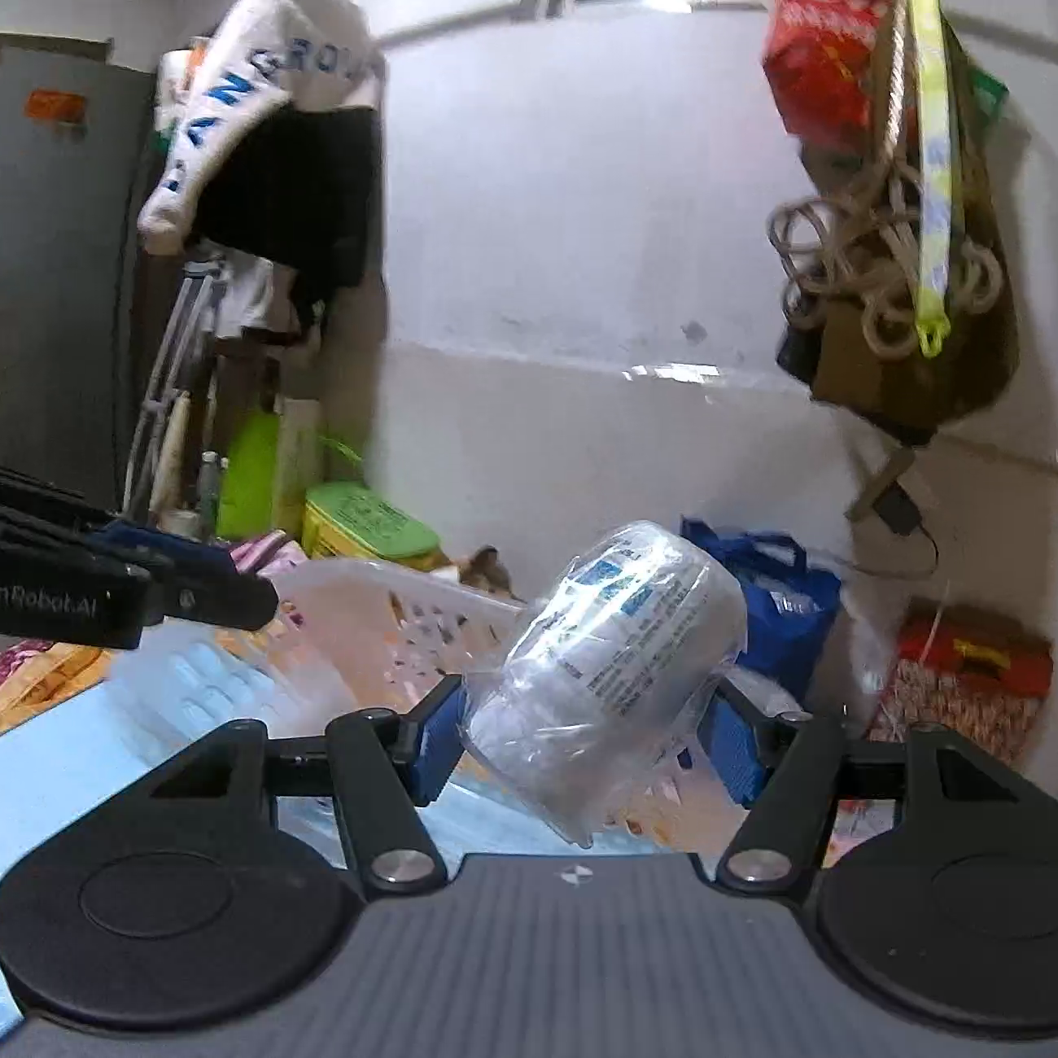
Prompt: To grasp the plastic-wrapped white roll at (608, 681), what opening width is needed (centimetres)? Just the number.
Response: 4.0

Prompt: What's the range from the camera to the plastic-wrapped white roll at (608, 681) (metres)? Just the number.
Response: 0.117

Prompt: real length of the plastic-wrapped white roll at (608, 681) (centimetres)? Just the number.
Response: 6.3

